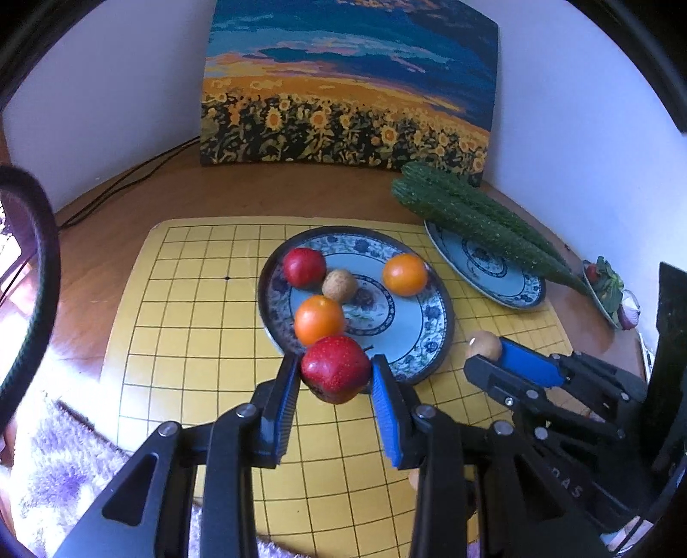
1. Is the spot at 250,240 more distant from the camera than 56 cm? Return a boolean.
False
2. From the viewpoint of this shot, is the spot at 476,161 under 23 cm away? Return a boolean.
False
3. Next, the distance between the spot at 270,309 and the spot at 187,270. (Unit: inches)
About 3.4 in
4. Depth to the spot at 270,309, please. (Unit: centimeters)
About 17.1 cm
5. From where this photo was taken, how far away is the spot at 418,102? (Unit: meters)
About 0.320 m
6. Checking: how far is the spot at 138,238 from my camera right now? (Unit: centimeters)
About 21.0 cm
